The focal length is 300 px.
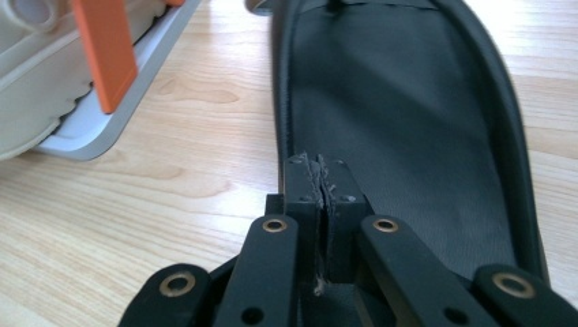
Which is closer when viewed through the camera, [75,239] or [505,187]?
[505,187]

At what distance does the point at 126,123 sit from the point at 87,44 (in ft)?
0.173

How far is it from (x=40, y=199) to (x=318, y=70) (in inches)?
7.80

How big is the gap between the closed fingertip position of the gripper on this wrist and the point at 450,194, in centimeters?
6.5

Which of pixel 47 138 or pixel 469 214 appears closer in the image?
pixel 469 214

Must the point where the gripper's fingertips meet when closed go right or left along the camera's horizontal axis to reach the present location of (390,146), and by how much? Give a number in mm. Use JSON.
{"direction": "right", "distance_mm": 46}

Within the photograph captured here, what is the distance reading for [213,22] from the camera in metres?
0.240

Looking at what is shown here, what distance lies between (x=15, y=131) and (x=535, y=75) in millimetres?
302

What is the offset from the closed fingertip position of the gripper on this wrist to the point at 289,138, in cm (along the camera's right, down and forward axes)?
(-0.8, -2.1, 5.7)

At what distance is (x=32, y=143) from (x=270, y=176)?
157 millimetres

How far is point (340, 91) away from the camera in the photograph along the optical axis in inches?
7.14

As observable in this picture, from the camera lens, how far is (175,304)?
0.051m

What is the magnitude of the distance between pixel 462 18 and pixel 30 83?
0.871ft

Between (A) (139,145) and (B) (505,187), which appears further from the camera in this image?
(A) (139,145)

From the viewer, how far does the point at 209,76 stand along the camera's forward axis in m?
0.211

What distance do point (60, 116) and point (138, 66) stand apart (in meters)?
0.061

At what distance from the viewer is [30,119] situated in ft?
0.597

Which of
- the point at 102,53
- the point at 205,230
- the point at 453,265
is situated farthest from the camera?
the point at 102,53

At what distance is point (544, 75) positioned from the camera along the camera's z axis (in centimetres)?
15.9

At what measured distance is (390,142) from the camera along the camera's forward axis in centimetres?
16.0

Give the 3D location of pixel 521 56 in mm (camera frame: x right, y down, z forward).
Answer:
(132, -61, 167)

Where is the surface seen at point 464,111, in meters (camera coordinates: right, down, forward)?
(0.094, -0.028, 0.158)

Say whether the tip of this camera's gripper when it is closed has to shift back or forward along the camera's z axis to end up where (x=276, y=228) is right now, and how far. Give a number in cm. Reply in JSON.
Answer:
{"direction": "back", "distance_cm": 3.9}

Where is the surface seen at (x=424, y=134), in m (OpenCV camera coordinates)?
(0.072, -0.015, 0.156)

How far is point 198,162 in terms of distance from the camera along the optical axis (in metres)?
0.178

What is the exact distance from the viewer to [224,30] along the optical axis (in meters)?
0.232

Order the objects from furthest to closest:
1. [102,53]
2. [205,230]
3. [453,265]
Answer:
[102,53] > [205,230] > [453,265]
